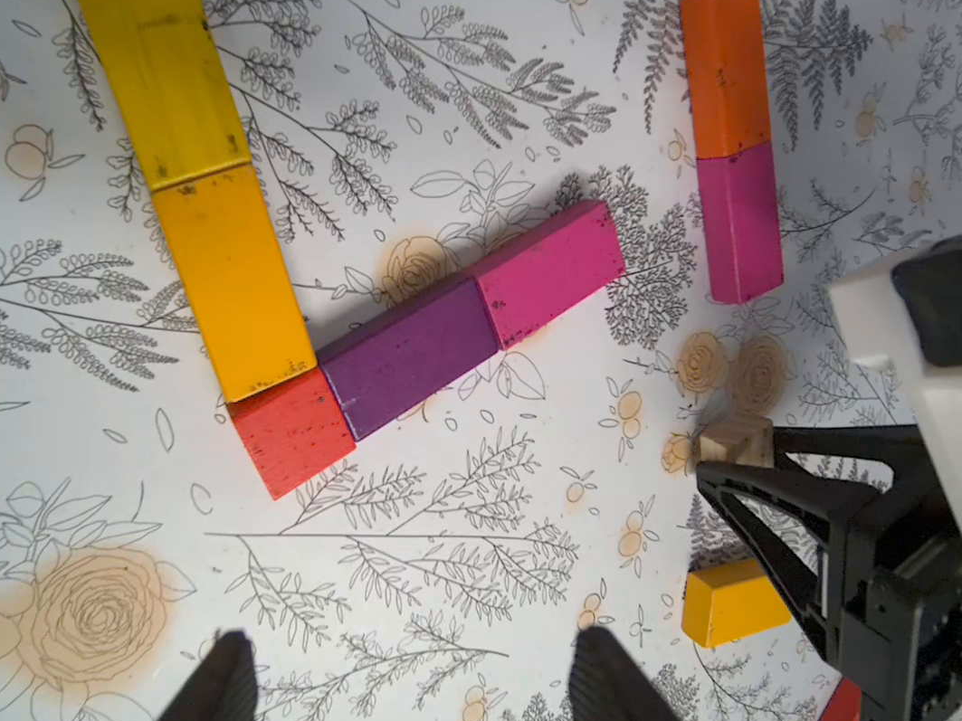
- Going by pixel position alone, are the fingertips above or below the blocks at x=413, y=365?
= Below.
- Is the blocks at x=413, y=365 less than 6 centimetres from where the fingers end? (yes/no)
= No.
